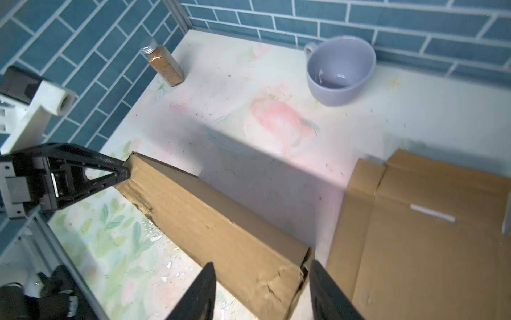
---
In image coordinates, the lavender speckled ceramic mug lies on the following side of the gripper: right.
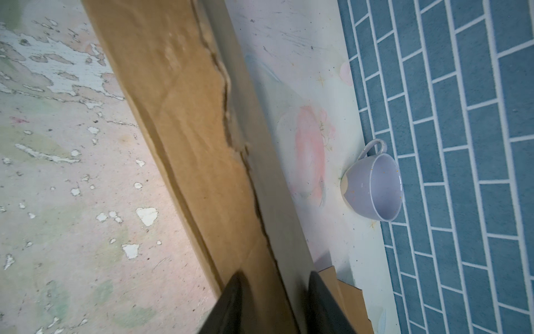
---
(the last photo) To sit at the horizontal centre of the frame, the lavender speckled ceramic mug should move left.
